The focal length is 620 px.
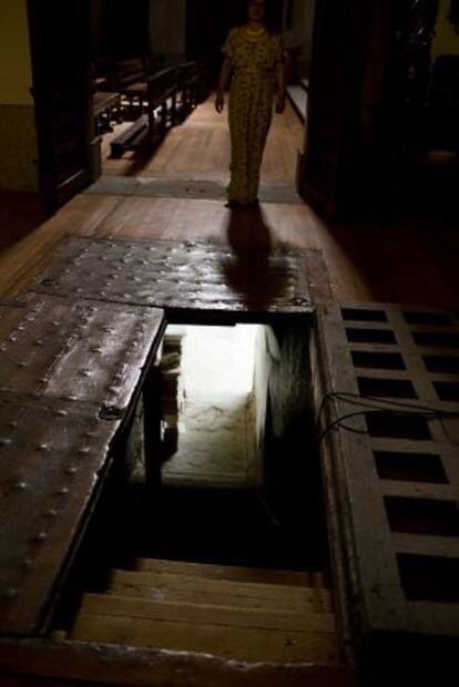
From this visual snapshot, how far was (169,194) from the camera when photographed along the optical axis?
18.2 feet

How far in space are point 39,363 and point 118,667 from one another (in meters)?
1.52

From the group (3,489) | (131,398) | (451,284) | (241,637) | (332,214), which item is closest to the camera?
(241,637)

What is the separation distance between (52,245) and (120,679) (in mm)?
3203

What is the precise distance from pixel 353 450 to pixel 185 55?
15.4 metres

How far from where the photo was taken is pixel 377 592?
1640 millimetres

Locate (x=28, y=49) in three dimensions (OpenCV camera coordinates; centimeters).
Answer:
(-161, -235, 498)

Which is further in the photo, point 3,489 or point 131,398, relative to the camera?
point 131,398

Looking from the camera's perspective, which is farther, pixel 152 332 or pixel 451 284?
pixel 451 284

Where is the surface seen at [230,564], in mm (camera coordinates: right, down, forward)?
(4, 1414, 3990)

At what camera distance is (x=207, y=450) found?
6031 mm

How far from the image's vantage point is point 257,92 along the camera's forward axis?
475cm

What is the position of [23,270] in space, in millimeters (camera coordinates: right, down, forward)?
(-1219, -431, 3701)

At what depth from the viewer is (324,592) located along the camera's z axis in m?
1.94

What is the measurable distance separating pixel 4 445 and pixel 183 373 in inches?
202

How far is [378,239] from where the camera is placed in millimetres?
4559

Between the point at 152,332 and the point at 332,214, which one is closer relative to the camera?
the point at 152,332

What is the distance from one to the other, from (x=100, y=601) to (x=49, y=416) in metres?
0.82

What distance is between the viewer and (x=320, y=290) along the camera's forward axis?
11.8 feet

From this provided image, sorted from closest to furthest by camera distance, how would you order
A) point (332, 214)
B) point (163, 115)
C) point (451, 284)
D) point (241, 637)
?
point (241, 637), point (451, 284), point (332, 214), point (163, 115)

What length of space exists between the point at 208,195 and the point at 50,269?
220cm

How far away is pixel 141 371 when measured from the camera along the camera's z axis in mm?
2678

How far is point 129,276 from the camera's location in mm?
3637
